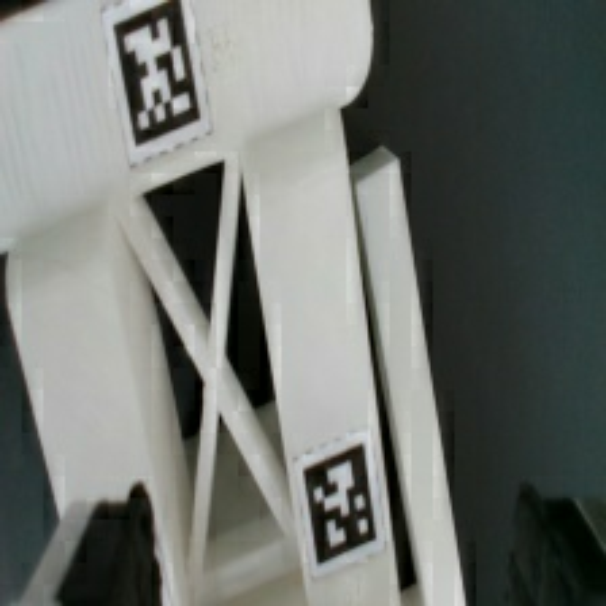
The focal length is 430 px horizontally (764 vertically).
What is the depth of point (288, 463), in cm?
13.5
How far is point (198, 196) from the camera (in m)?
0.21
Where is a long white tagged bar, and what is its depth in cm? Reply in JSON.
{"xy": [296, 177], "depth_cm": 11.9}
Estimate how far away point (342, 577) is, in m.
0.14
